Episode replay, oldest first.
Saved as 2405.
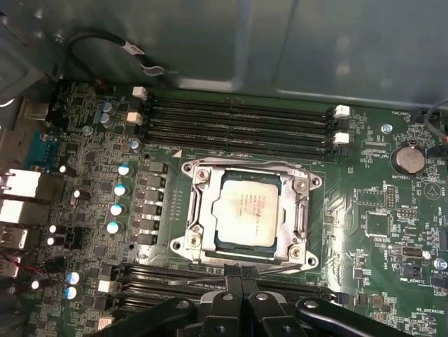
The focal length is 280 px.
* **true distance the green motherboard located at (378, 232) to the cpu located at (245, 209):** 97 mm
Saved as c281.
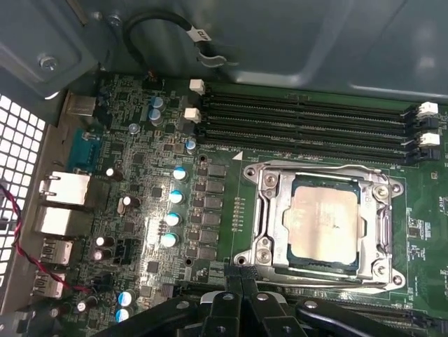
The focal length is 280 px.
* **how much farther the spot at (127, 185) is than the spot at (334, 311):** 82 mm
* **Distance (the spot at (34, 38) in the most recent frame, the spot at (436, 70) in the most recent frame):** 213 mm
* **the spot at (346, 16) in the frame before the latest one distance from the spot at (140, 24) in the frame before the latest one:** 114 mm
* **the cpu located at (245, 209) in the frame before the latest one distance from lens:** 195 mm
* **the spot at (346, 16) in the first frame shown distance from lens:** 136 mm
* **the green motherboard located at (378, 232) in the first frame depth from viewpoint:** 197 mm
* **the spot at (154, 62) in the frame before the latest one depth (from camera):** 198 mm
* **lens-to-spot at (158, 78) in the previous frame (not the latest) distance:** 216 mm
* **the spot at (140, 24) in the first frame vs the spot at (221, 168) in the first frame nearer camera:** The spot at (140, 24) in the first frame
